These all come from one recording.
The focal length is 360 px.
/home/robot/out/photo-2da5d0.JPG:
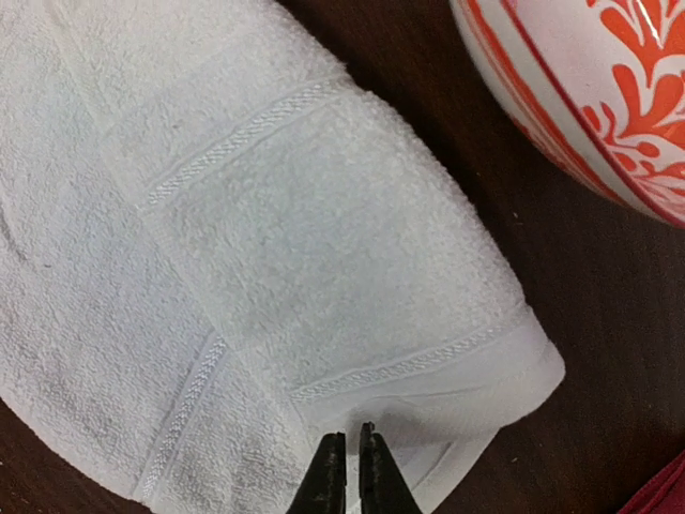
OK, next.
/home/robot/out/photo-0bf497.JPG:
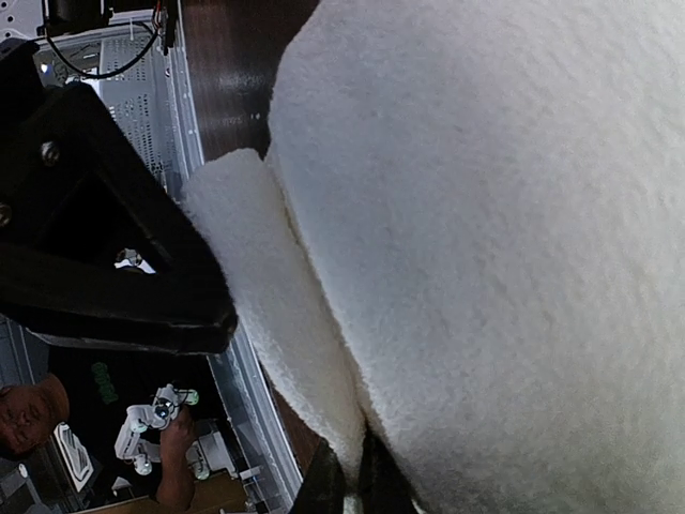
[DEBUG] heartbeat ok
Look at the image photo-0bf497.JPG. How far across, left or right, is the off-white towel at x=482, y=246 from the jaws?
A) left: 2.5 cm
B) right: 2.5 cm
B)
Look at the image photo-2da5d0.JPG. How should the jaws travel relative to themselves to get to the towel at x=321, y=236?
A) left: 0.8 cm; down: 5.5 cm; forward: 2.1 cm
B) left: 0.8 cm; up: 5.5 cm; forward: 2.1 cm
B)
